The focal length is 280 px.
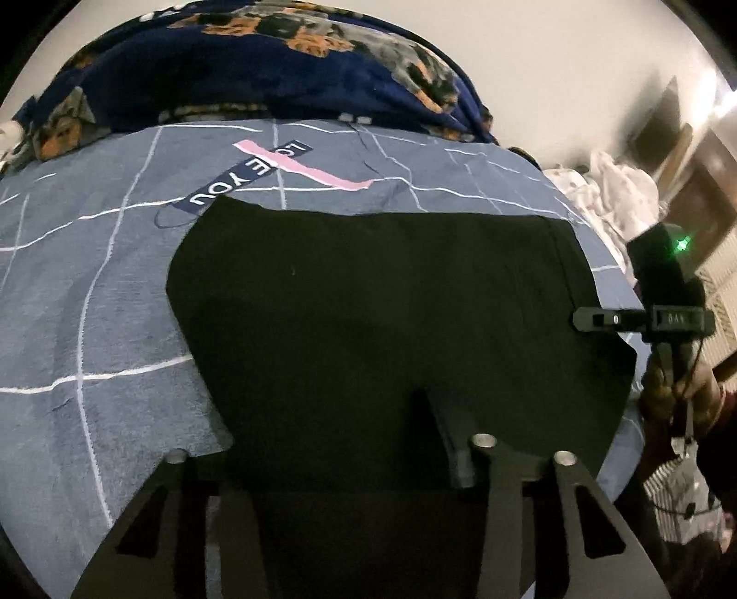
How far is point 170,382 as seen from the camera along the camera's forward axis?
0.098 metres

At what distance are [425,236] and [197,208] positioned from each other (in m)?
0.152

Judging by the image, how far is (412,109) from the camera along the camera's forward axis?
0.313m

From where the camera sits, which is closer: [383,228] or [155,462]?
[155,462]

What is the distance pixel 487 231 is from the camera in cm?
18.3

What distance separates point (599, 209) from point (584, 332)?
990 millimetres

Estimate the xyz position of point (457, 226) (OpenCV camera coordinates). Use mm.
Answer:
(58, -57, 178)

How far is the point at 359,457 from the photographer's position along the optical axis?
9.3 centimetres

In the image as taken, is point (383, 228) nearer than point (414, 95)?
Yes

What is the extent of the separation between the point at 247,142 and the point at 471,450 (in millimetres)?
280

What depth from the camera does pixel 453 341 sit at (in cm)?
13.7

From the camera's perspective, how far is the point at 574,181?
0.734m

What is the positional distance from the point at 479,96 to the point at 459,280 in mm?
622

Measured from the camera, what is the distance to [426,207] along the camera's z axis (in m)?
0.240

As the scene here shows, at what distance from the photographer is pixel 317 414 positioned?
0.321 ft

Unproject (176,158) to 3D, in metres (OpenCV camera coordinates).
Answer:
(-0.163, -0.129, 0.171)

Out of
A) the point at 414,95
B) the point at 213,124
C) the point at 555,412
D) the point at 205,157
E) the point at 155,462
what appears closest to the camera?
the point at 155,462
